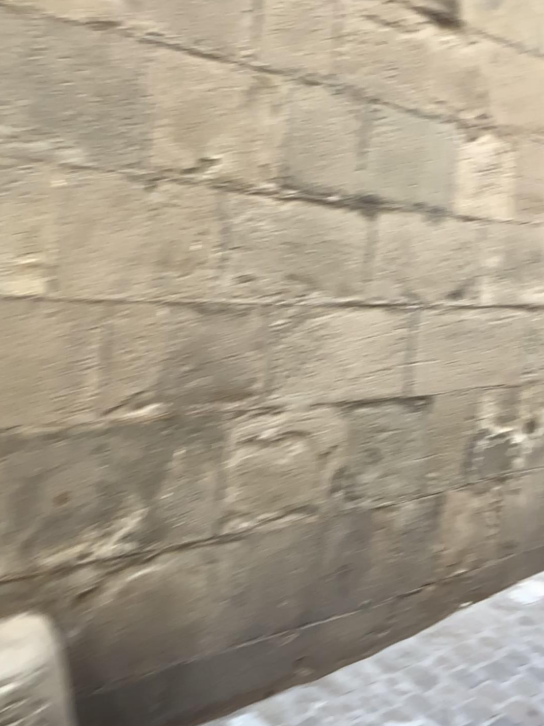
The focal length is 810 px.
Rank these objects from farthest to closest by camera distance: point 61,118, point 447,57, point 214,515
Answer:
point 447,57, point 214,515, point 61,118

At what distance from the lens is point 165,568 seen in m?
2.16

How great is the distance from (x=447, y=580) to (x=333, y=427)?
91cm

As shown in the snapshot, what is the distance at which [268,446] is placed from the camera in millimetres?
2288

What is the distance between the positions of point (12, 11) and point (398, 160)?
119 centimetres

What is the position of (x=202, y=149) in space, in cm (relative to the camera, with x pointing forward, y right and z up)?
(200, -17, 53)

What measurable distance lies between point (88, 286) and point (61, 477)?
1.48ft

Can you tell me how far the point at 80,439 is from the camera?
195 centimetres

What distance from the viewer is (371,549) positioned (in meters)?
2.63

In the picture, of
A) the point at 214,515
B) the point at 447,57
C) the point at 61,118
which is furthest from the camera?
the point at 447,57

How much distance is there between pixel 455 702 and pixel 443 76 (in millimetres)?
1896

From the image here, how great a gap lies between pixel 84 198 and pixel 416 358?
1.24m

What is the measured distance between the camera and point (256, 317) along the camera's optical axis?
2187mm

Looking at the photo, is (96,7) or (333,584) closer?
(96,7)

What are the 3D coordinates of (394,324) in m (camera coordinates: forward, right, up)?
(2.52, 0.38, 0.12)

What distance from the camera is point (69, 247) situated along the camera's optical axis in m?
1.85

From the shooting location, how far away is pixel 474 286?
277 cm

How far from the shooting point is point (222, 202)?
206 centimetres

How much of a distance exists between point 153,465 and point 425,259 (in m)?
1.09

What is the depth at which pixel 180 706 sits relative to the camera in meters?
2.26

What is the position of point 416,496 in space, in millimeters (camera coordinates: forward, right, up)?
(2744, 487, -446)

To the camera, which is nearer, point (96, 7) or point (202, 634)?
point (96, 7)
